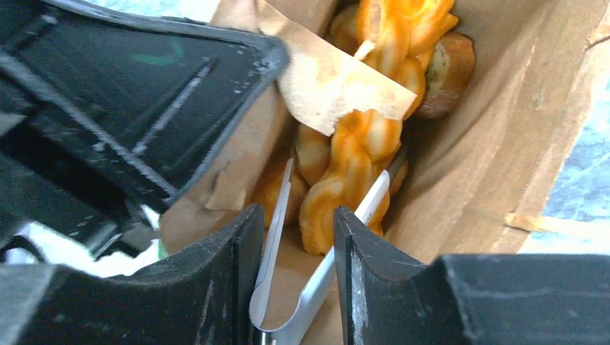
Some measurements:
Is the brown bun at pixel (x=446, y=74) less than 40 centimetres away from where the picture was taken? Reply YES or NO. YES
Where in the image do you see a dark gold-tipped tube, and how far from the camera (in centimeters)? Not visible
